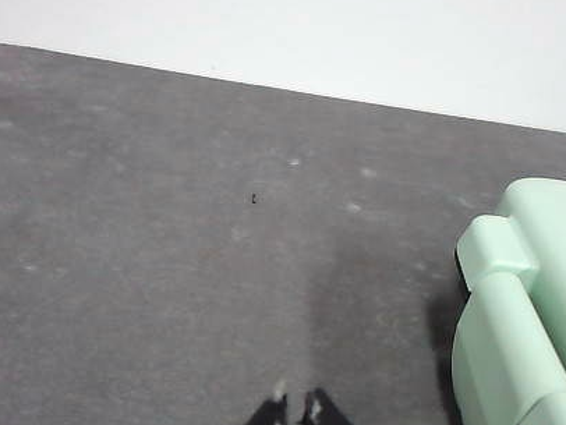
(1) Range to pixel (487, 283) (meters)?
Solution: I'd estimate 0.274 meters.
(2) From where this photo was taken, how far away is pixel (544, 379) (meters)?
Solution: Estimated at 0.216 meters.
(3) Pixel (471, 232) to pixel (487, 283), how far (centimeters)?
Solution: Straight line: 4.0 centimeters.
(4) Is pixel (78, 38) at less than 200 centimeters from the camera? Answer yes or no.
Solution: yes
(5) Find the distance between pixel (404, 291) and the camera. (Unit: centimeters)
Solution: 39.1 centimeters from the camera.
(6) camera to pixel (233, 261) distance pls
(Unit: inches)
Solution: About 15.5 inches from the camera.
